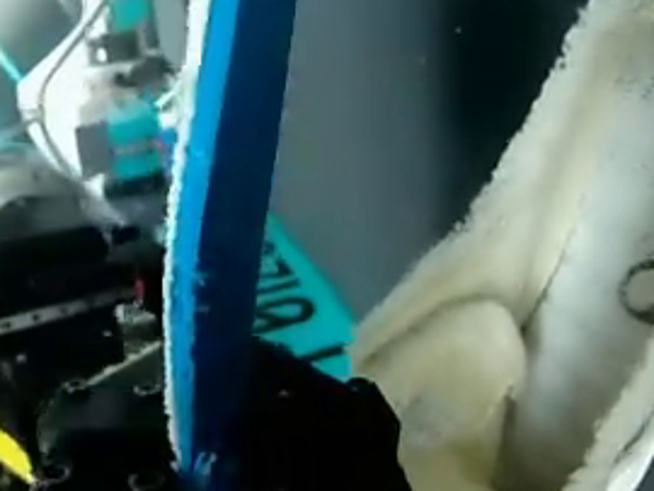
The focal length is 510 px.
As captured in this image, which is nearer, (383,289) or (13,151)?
(13,151)

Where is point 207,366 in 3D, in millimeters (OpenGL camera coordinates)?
(-16, -18, -71)

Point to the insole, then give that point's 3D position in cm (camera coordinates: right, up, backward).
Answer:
(241, 22), at (-0.9, 2.4, -5.1)

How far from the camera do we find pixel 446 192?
28.1cm

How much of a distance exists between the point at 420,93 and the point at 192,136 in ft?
0.796

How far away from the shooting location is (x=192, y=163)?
0.058 meters

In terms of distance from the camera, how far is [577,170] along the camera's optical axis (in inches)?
6.11

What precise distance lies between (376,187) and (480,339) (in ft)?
0.697

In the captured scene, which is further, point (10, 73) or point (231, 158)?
point (10, 73)

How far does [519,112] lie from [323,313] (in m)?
0.315

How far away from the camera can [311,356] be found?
42.8 cm

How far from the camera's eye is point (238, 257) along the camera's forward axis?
0.216 feet

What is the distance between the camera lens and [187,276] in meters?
0.064

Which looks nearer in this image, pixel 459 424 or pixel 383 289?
pixel 459 424

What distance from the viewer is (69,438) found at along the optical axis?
0.069m

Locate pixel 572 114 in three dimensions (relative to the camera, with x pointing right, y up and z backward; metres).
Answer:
(0.071, 0.033, -0.131)

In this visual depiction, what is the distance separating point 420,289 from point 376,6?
21.2 centimetres

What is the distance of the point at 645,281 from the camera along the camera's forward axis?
0.154m
